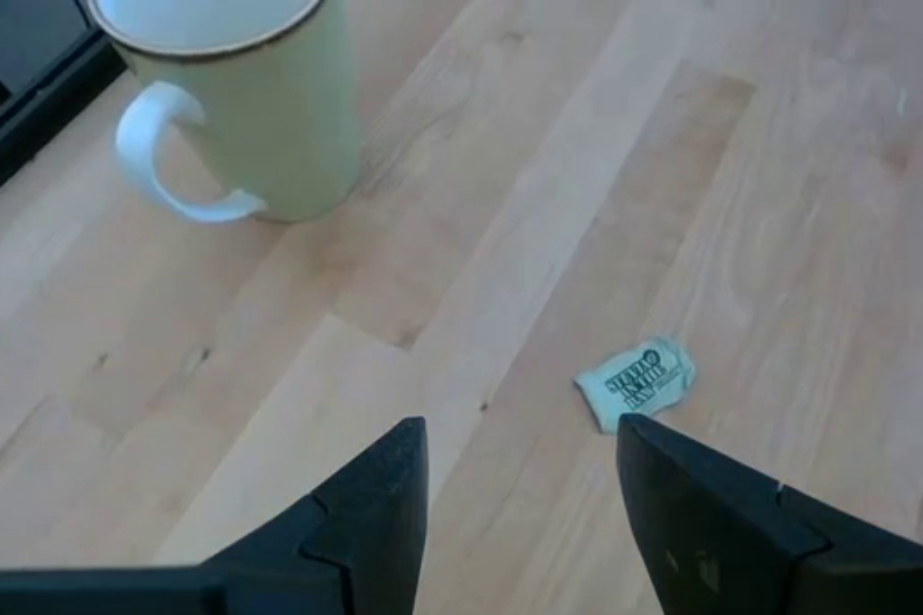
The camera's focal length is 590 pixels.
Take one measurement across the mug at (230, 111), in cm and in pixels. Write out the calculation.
Actual size ≈ 10.2 cm
Edge pixels: (125, 111), (355, 111)
Apparent size = 355 − 125 = 230 px
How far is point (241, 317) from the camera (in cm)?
30.4
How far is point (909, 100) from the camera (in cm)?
36.1
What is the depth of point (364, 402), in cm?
28.5
